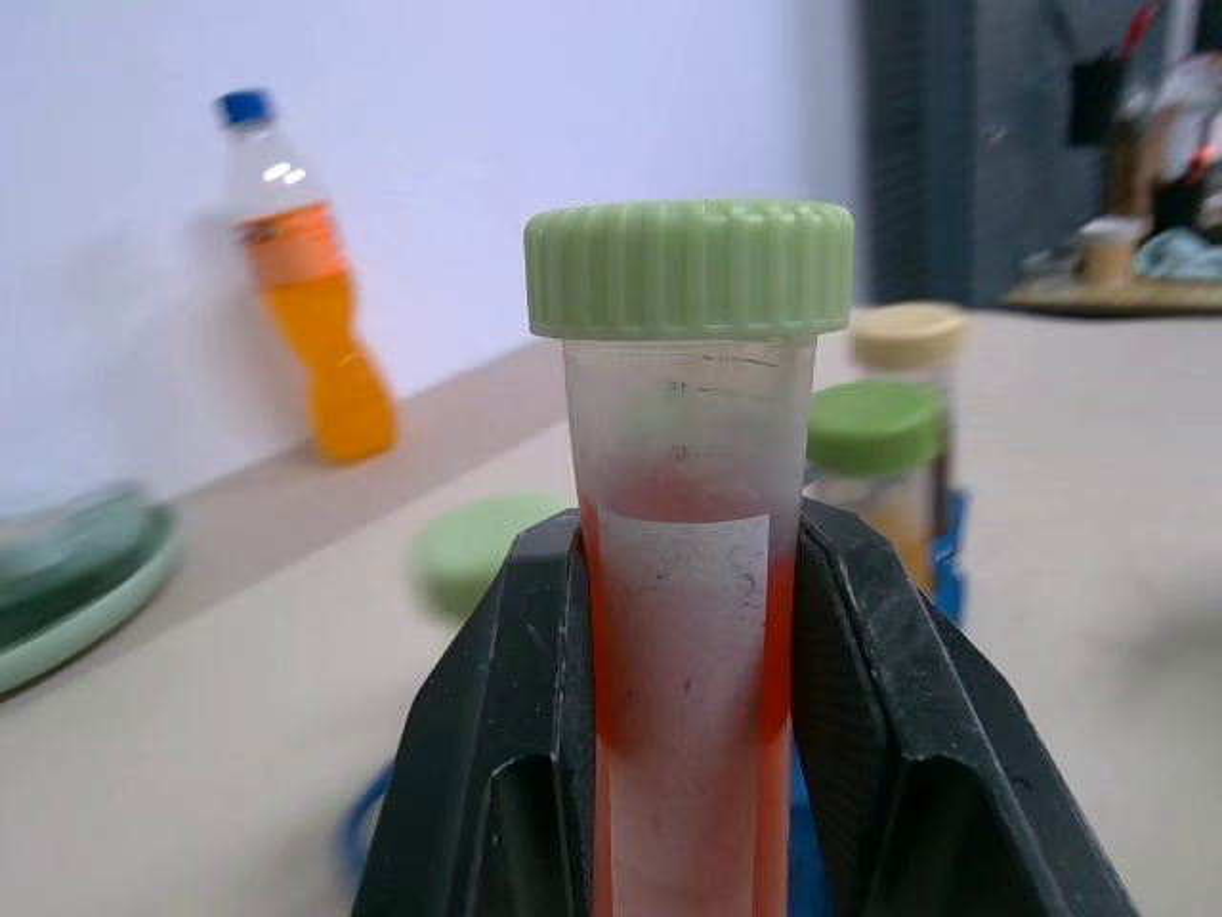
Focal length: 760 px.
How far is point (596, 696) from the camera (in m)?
0.087
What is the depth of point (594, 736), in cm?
8.3
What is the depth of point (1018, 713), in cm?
6.2
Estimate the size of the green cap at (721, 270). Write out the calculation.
Physical span ~ 3.1 cm
Opposite edges: (527, 270), (852, 270)
Apparent span = 852 - 527 = 325 px
